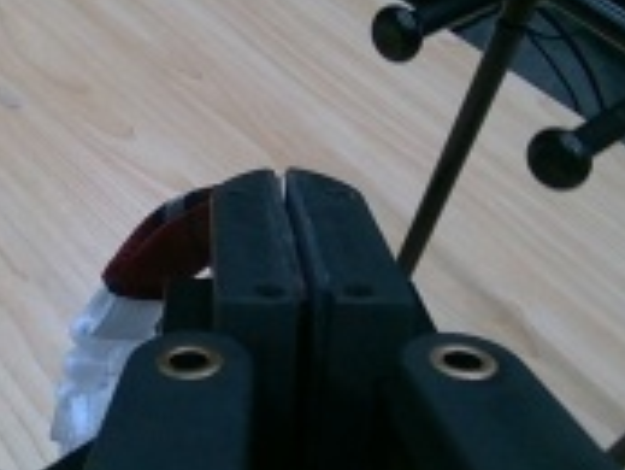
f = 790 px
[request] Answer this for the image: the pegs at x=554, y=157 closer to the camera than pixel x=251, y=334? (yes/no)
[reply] No.
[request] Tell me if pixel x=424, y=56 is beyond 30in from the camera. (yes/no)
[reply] No.
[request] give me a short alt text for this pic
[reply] dark gripper jaws over a light wood-grain surface
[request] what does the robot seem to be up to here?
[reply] maybe picking up or placing something, hard to tell
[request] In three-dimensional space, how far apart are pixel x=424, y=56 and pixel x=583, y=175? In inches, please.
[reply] 14
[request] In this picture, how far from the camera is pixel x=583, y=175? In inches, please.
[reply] 6
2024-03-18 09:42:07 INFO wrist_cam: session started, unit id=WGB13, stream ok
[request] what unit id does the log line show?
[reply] WGB13
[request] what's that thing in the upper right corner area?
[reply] it looks like a dark stand or rack with a thin rod and round ball-tipped arms.
